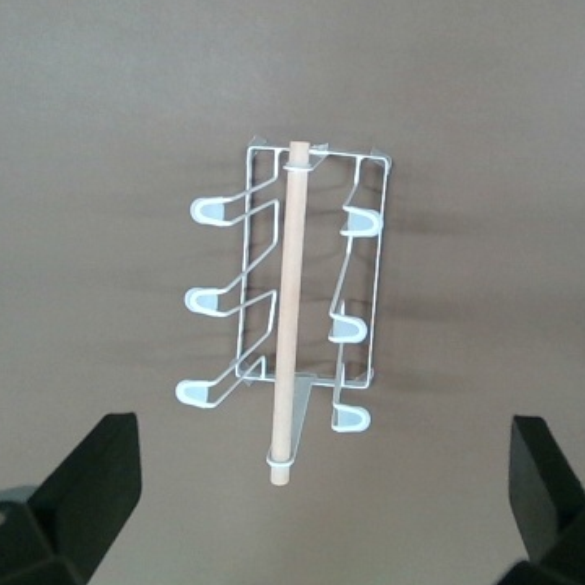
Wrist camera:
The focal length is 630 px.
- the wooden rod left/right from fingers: left: 0.034 m
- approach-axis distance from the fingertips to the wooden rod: 0.270 m
